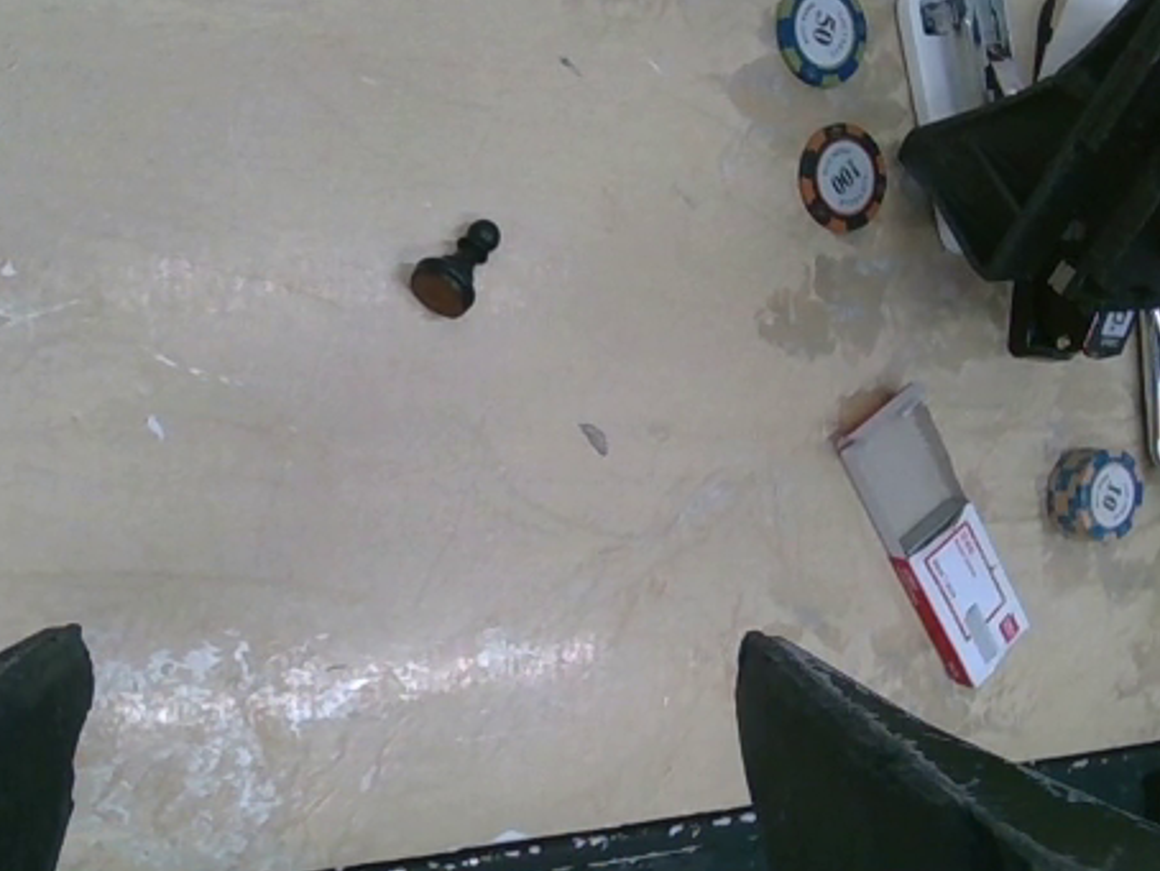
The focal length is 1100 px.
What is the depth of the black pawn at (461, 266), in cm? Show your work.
Real span ≈ 3.3 cm
Edges: (424, 304), (497, 232)
Span in pixels = sqrt((497 - 424)^2 + (304 - 232)^2) = 103 px
Depth = focal length * real span / span in pixels = 1100 * 3.3 / 103 = 35.2 cm
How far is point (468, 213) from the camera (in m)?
0.354
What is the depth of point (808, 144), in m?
0.403
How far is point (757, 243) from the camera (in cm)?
39.9
